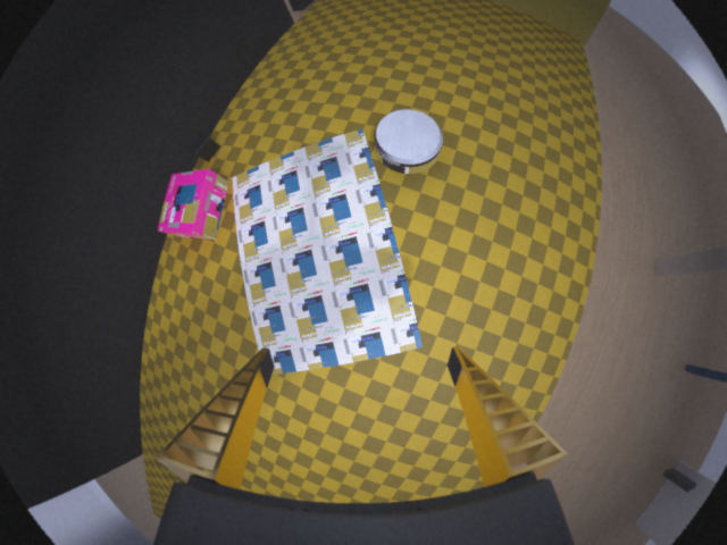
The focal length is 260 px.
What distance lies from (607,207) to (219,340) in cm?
153.0

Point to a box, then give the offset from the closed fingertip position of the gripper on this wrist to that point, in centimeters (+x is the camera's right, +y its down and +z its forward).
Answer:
(193, 204), offset (-23.1, -13.6, 16.8)

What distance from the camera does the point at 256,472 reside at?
303 mm

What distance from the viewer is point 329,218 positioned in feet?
1.027

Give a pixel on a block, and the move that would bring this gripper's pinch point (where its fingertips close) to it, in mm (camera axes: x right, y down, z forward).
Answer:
(203, 147), offset (-258, -247, 203)

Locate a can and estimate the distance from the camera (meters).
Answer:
(408, 141), 0.270 meters

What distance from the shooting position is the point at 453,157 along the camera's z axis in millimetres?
296

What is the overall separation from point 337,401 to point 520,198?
352 millimetres

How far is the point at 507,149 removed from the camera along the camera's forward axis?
11.26 inches

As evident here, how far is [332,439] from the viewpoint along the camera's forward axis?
29.1cm

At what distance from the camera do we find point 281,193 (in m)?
0.326

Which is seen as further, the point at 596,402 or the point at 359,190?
the point at 596,402

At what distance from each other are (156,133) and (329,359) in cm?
63.4

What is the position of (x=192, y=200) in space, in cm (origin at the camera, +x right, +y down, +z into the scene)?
(-23.6, -10.0, 28.9)

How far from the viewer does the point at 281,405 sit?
0.999ft

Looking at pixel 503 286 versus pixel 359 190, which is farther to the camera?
pixel 359 190

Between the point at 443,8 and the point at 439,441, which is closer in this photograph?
the point at 439,441

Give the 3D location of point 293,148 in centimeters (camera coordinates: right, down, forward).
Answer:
(-10.1, -18.0, 33.0)

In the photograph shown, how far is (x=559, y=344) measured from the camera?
258 mm

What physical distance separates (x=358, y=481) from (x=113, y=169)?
29.55 inches
